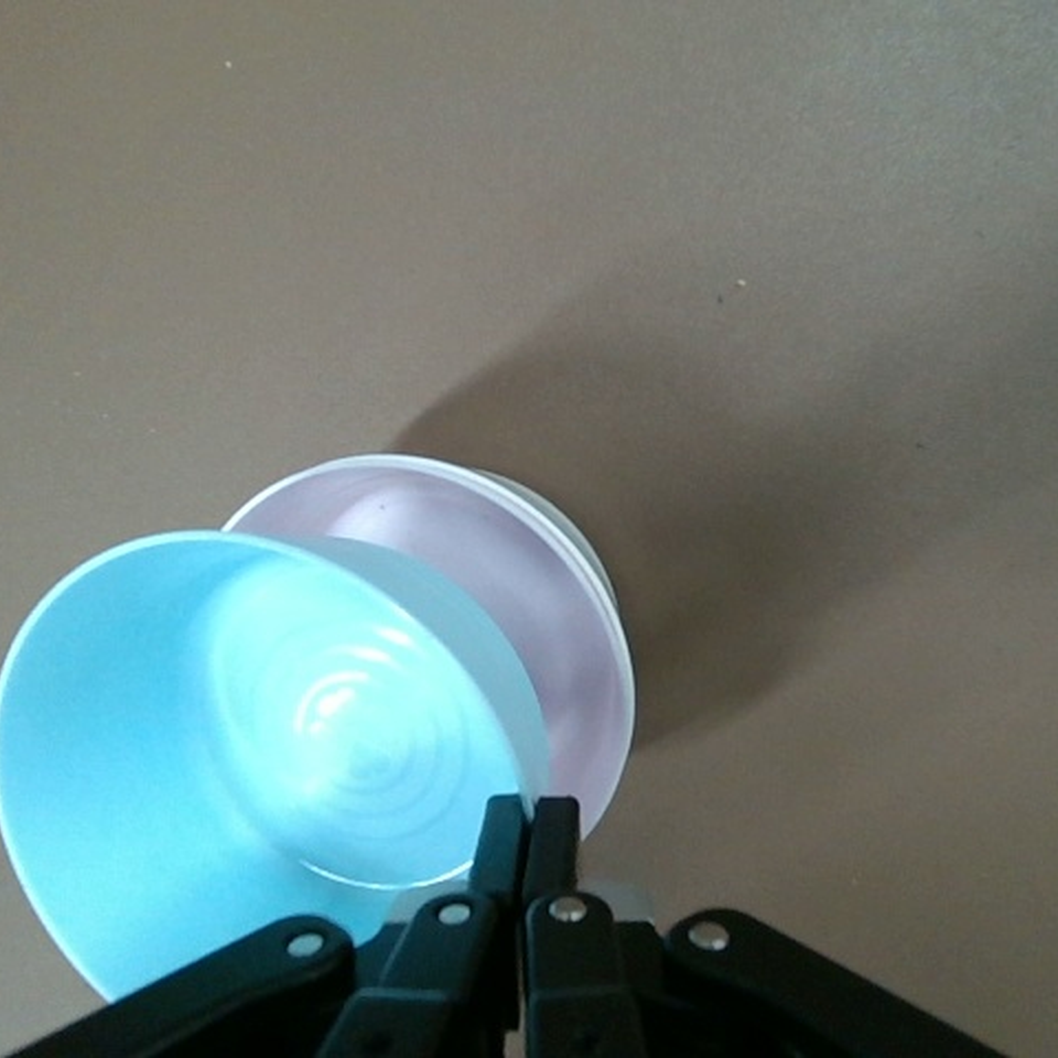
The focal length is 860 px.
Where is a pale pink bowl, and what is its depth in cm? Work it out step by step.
Position in the image: (538, 631)
Endpoints: (330, 464), (632, 724)
Span in the image = √((632 − 330)² + (724 − 464)²) = 399 px
Actual span ≈ 11.1 cm
Distance = focal length × actual span ÷ span in the image = 860 × 11.1 ÷ 399 = 23.9 cm
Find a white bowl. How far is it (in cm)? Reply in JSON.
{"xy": [598, 578], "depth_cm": 23.3}
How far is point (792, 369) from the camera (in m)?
0.22
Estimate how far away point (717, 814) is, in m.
0.26
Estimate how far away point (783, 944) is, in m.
0.11
